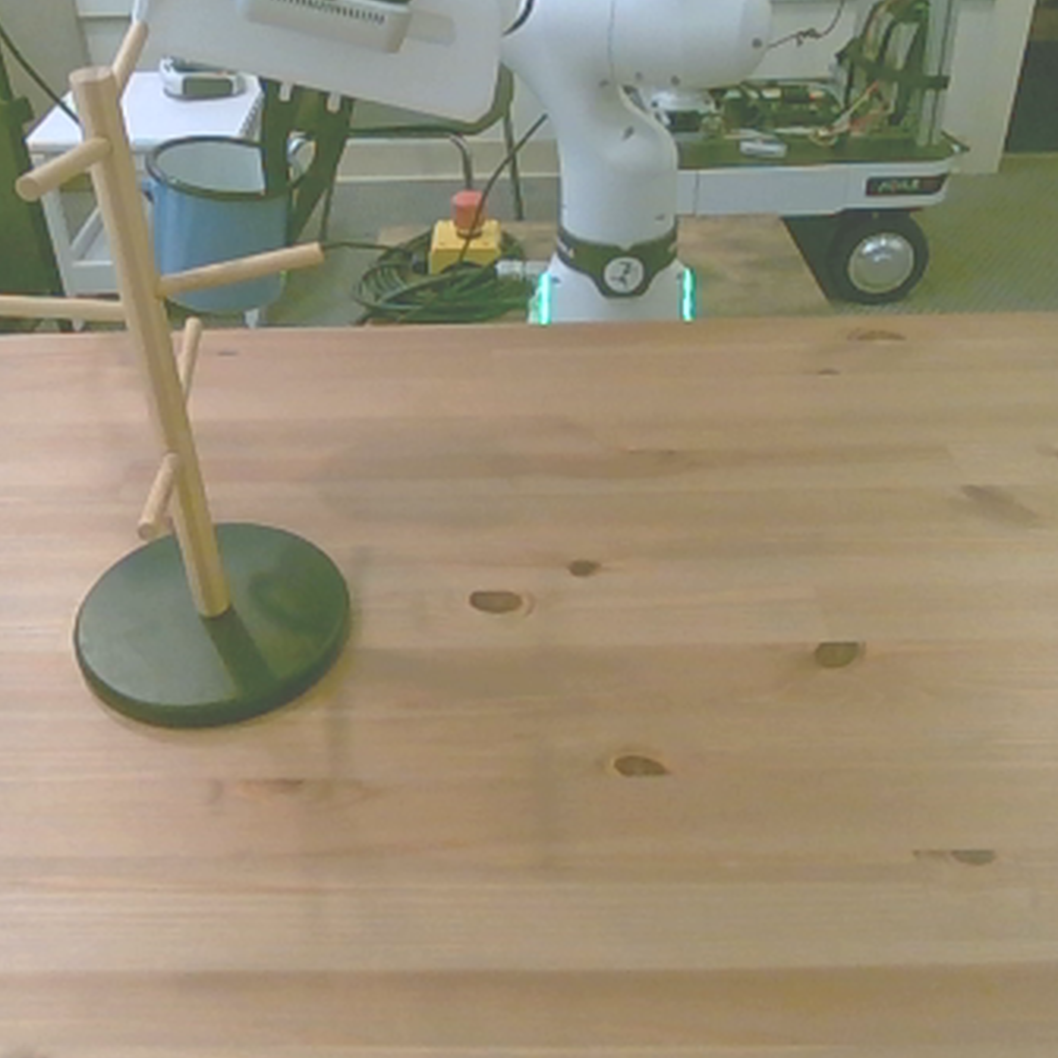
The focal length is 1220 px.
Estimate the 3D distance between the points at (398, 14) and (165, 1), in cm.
12.4
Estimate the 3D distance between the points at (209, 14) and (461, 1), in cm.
13.5
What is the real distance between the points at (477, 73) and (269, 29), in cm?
11.5
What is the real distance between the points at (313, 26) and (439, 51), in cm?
6.9
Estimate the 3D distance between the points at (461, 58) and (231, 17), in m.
0.125
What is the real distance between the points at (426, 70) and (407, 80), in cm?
1.2
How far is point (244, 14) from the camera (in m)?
0.651
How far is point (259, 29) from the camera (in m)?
0.655
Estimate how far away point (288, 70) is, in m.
0.668
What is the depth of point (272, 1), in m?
0.648
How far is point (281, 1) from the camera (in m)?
0.648
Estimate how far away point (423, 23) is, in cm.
65.7
